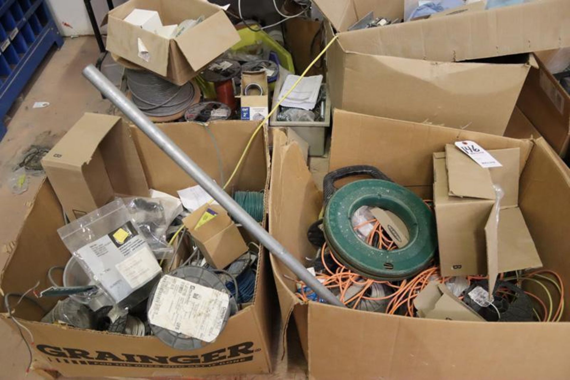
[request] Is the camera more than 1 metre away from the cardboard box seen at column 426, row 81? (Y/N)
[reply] Y
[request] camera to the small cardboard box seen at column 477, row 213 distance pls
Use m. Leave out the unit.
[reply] 1.51
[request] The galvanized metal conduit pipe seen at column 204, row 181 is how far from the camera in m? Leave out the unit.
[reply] 1.20
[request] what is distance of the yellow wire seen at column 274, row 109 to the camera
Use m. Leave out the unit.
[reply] 1.91
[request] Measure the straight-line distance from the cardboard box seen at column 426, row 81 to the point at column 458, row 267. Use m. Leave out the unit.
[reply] 0.56
